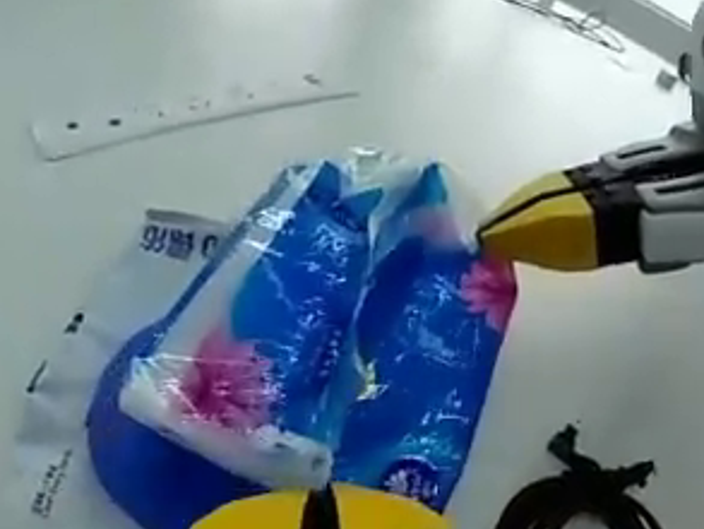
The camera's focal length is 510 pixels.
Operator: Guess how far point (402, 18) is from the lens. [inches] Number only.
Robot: 28.7
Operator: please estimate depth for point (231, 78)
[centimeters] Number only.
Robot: 43.0
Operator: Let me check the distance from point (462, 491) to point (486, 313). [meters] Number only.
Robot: 0.080
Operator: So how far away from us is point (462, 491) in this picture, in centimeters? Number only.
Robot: 20.0
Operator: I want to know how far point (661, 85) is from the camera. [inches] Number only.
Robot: 40.8
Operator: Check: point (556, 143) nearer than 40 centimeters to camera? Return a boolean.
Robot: false
